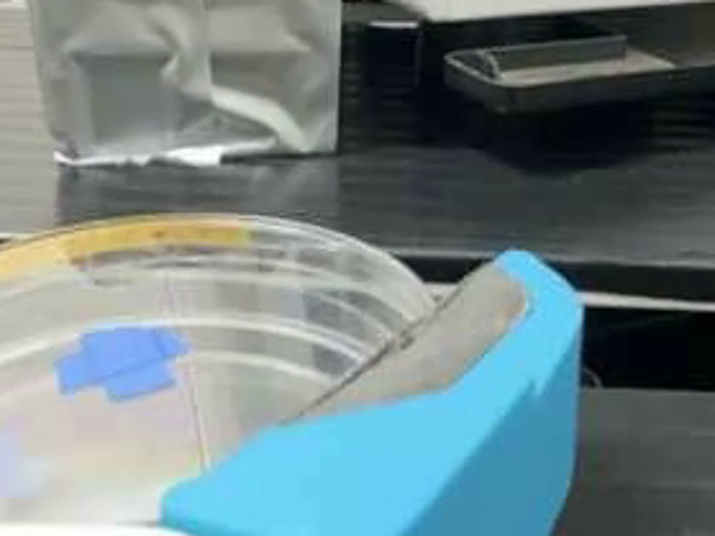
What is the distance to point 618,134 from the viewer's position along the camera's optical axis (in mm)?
375

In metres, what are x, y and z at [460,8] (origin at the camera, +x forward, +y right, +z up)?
(0.354, 0.033, 0.084)

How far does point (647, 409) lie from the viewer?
8.35 inches

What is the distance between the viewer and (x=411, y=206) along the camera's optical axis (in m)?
0.32

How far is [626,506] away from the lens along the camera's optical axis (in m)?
0.19

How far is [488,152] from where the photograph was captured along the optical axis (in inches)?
14.29

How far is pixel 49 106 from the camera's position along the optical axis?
0.35m

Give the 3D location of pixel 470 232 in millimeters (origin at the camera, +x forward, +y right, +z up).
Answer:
(308, 31, 10)

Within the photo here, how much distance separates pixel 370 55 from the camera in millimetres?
464

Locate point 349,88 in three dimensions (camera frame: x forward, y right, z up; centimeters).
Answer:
(42.7, -0.3, 6.9)

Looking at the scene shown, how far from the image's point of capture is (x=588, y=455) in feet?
0.66

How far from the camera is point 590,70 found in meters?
0.37

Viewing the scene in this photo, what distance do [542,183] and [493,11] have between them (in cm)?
6.4
